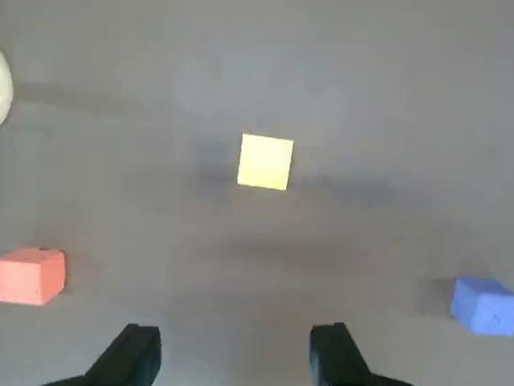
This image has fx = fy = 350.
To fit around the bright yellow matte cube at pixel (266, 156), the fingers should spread 6.1 centimetres.
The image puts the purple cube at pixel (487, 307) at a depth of 46.3 centimetres.
